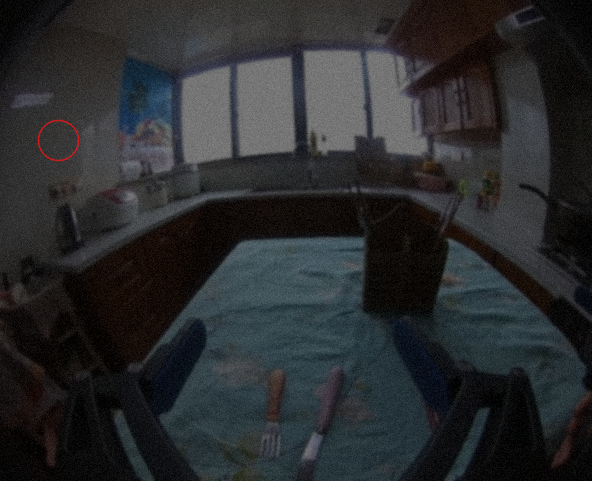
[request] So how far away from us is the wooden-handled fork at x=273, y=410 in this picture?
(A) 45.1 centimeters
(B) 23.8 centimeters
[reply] B
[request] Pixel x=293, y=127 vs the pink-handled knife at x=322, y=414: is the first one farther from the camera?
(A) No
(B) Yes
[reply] B
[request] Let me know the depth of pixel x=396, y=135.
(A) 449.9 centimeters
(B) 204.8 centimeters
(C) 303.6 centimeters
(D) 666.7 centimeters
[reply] B
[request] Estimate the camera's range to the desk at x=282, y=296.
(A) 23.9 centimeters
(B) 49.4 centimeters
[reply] B
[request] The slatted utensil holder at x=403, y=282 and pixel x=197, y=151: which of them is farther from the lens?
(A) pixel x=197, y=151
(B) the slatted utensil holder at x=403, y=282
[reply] A
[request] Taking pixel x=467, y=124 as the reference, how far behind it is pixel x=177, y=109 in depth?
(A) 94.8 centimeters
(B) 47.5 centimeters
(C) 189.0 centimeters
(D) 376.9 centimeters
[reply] A
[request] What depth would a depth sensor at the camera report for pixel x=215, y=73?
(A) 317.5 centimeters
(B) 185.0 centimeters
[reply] B
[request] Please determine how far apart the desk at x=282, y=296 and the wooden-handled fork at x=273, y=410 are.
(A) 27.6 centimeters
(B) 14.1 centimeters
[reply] A
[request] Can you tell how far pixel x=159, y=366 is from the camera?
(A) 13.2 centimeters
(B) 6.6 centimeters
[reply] B
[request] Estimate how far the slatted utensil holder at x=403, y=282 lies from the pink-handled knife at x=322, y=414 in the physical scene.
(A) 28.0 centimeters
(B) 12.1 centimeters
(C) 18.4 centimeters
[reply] A
